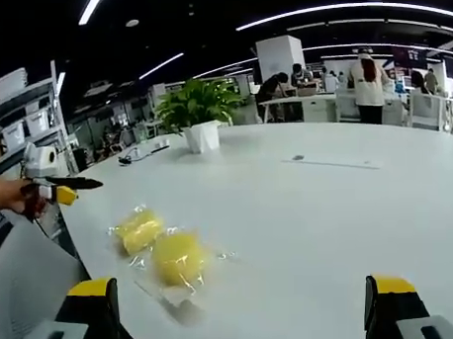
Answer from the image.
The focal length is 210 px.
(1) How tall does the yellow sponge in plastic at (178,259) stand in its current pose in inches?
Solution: It stands 1.5 in high.
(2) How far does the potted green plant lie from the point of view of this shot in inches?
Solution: 31.4 in from the camera.
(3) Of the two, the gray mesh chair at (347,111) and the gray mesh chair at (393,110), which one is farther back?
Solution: The gray mesh chair at (347,111) sits farther back.
